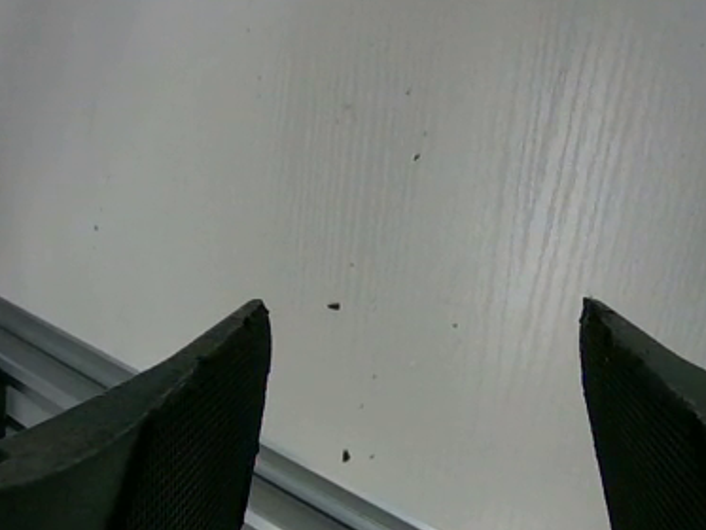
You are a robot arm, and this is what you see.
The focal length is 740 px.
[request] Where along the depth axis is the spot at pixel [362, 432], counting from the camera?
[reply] The spot at pixel [362, 432] appears at a camera distance of 0.331 m.
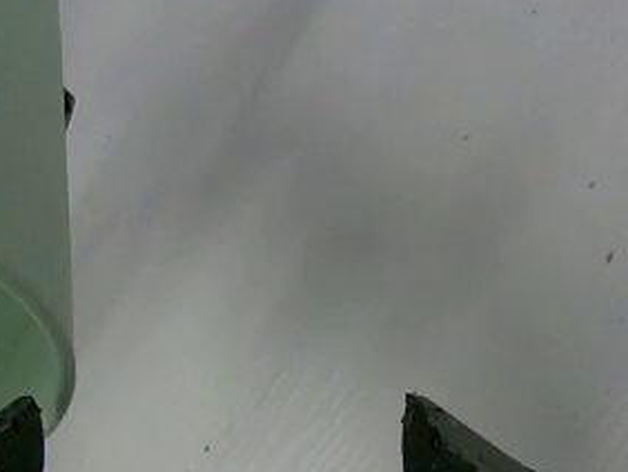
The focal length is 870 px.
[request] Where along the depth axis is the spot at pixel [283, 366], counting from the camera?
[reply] The spot at pixel [283, 366] appears at a camera distance of 0.324 m.
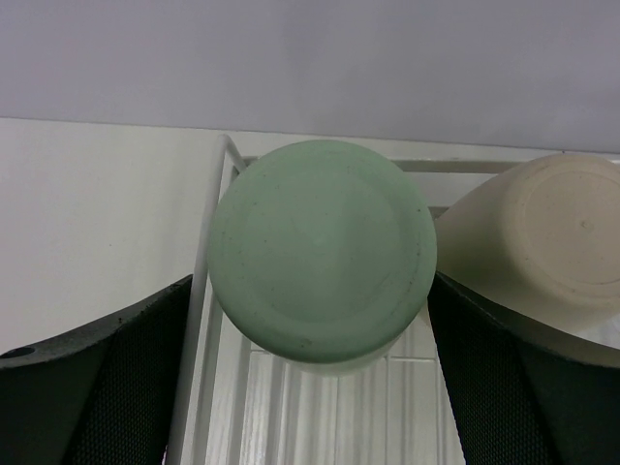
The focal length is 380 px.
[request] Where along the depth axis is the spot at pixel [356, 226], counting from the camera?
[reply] The spot at pixel [356, 226] appears at a camera distance of 0.098 m.
